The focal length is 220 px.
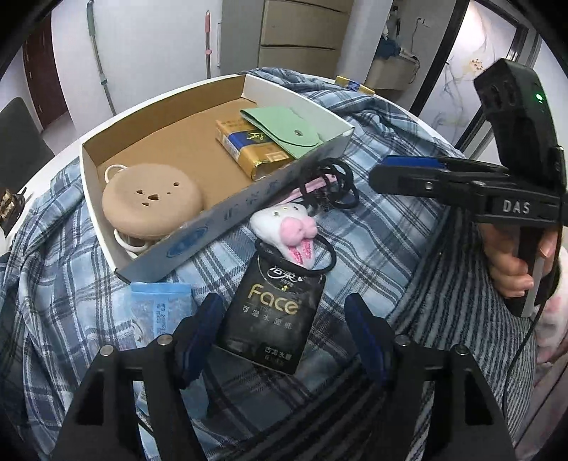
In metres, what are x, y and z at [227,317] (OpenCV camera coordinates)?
(-0.031, 0.044, 0.113)

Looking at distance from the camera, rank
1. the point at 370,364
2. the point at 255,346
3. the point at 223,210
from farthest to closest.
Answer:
the point at 223,210, the point at 255,346, the point at 370,364

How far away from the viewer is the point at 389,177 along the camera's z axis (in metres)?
0.121

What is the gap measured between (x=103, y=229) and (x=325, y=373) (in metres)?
0.171

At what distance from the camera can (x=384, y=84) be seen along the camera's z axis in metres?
1.413

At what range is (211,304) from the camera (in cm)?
10.0

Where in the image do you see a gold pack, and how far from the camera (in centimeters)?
(249, 149), 18.3 centimeters

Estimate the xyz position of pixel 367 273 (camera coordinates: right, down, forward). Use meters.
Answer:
(0.064, 0.026, 0.158)

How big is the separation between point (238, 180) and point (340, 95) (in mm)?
210

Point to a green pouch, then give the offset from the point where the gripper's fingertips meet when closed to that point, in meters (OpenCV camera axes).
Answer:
(288, 131), offset (0.004, -0.143, 0.071)

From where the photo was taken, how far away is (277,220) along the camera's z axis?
14.0cm

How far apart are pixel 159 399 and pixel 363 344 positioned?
80 mm

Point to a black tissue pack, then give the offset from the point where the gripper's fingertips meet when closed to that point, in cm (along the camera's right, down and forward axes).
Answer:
(277,309), offset (-0.3, 0.4, -1.5)

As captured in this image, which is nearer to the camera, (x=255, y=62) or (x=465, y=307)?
(x=465, y=307)

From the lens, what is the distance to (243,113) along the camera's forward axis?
19.9 centimetres

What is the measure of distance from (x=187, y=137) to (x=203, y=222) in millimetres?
147

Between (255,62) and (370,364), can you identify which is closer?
(370,364)

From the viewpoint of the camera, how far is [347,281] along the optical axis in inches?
6.00

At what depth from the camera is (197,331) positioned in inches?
3.10

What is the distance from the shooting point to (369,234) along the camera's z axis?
7.04 inches

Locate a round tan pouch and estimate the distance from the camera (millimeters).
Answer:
[151,202], 128 millimeters
